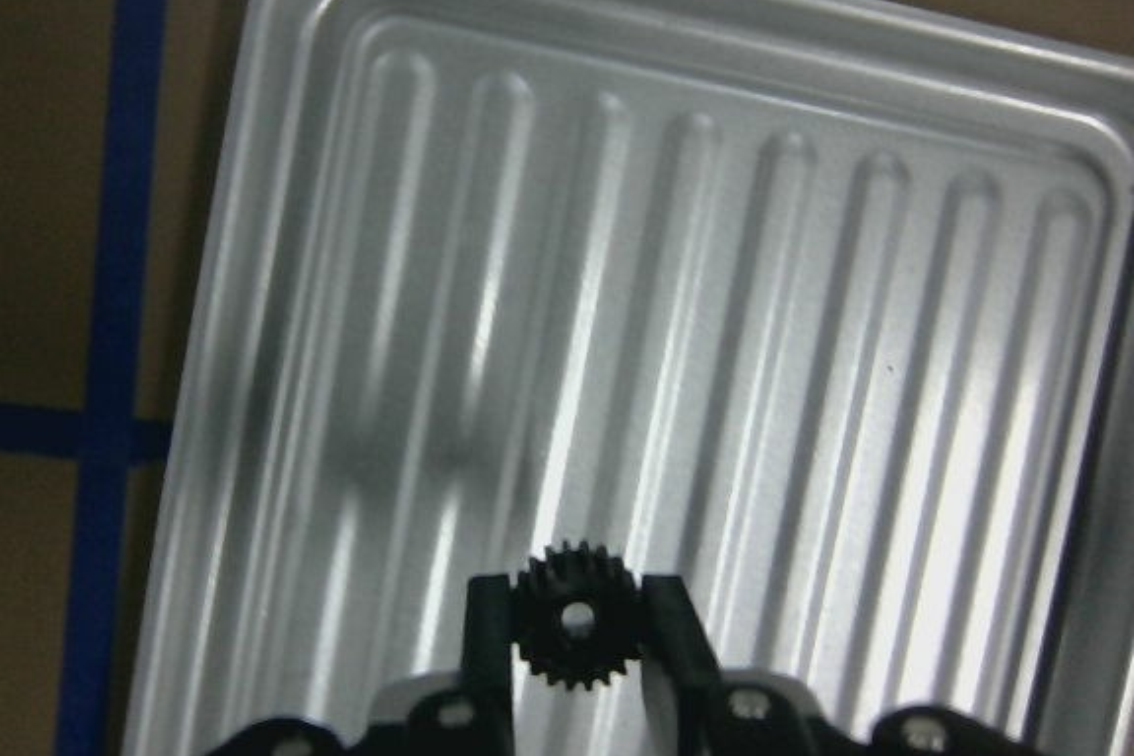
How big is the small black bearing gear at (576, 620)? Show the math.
True size ≈ 2.1 cm
Edge pixels: (576, 548), (576, 684)
Size in pixels = 684 - 548 = 136 px
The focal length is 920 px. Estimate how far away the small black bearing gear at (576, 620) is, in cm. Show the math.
Distance = focal length × true size / size in pixels = 920 × 2.1 / 136 = 14.2 cm
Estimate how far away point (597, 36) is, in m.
0.188
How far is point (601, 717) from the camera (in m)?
0.193
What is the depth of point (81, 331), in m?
0.185
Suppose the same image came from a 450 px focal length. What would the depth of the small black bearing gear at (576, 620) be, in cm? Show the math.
Distance = focal length × true size / size in pixels = 450 × 2.1 / 136 = 6.9 cm
